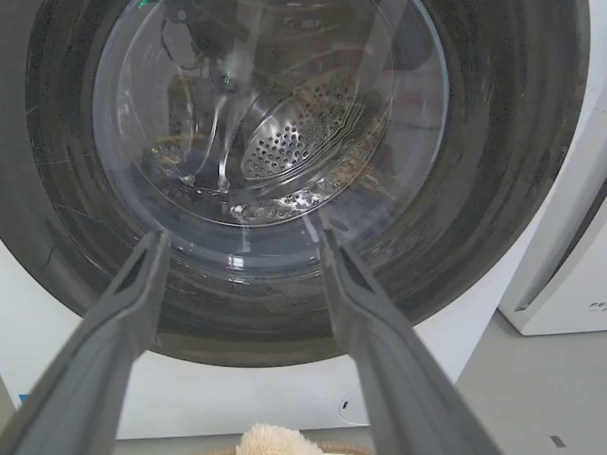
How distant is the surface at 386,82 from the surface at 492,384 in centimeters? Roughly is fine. 64 centimeters
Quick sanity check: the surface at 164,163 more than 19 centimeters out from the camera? Yes
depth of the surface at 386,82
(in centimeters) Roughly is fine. 36 centimeters
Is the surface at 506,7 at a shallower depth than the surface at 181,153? Yes
